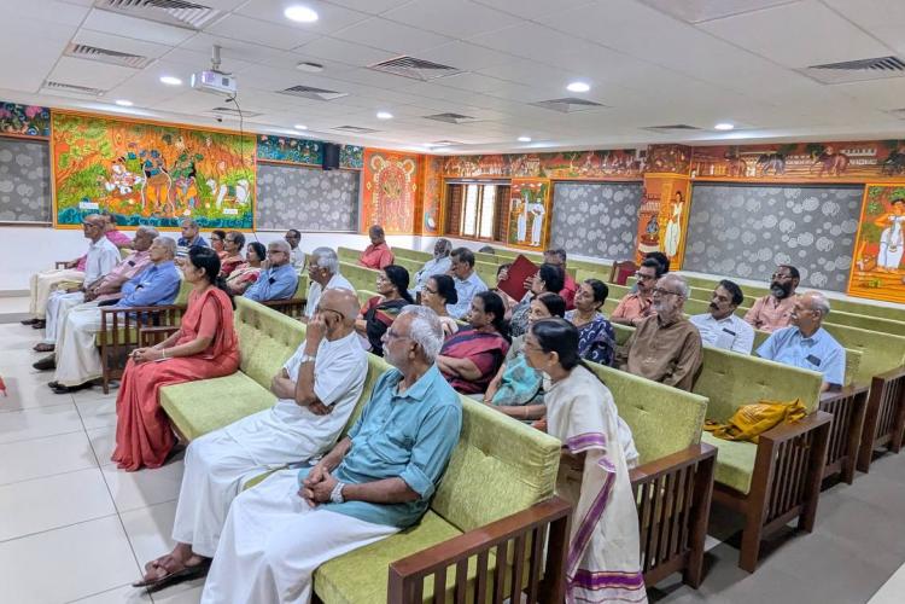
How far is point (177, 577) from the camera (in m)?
2.312
